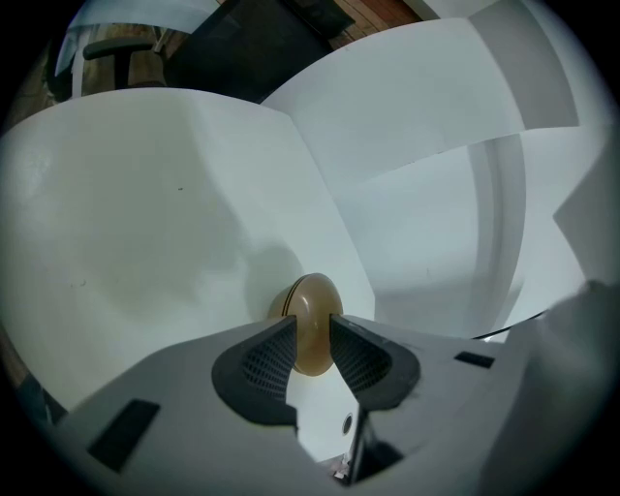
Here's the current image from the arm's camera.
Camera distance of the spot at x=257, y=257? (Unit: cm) 17.0
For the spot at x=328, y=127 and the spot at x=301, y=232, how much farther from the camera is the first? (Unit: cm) 7.1
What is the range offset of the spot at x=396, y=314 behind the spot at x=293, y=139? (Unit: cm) 51.3
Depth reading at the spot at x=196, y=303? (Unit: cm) 10.1
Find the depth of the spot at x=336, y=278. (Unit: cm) 34.0
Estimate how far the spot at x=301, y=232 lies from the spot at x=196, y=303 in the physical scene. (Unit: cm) 19.7
